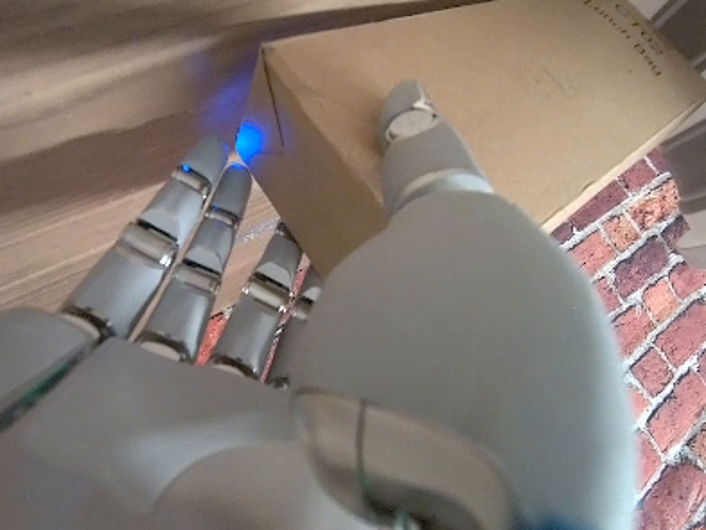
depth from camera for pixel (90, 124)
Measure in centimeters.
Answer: ~12.7 centimeters.
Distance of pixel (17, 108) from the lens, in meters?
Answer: ~0.104 meters.
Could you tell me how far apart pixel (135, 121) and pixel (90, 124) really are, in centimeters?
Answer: ~1.7 centimeters.
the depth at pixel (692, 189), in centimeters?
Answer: ~34.2 centimeters.
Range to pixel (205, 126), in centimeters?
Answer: ~16.9 centimeters.
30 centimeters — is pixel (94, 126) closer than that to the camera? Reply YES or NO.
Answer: YES.
